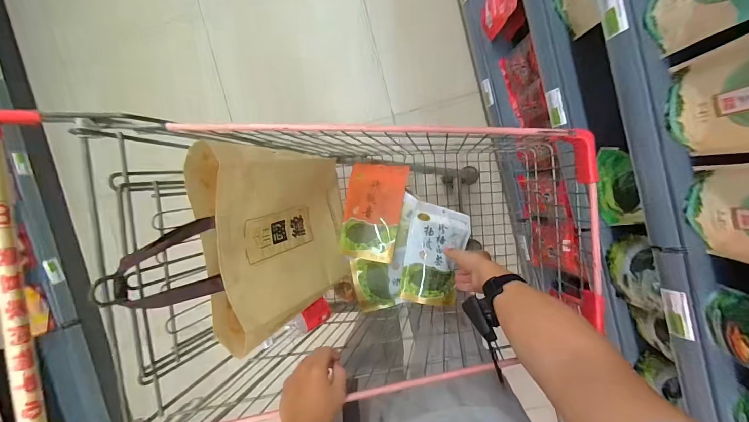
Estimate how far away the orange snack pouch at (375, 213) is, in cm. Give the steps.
Opposite edges: (382, 164), (365, 259)
Real size: about 21.9 cm
Size in the image = sqrt((382 - 365)^2 + (259 - 164)^2) = 97 px
Focal length: about 350 px
Depth = focal length * real size / size in the image = 350 * 21.9 / 97 = 79.0 cm
